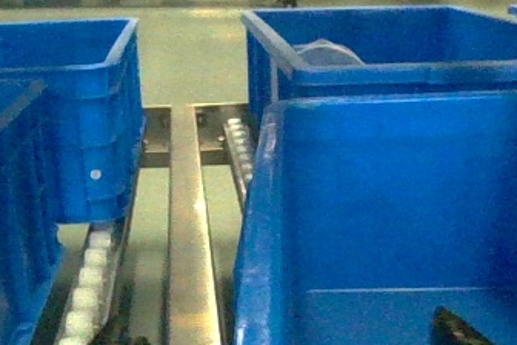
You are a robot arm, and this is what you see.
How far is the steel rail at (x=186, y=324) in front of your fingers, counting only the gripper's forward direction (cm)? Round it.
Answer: around 27 cm
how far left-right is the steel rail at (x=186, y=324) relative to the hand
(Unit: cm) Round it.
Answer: 3 cm left
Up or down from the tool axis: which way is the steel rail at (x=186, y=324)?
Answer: down
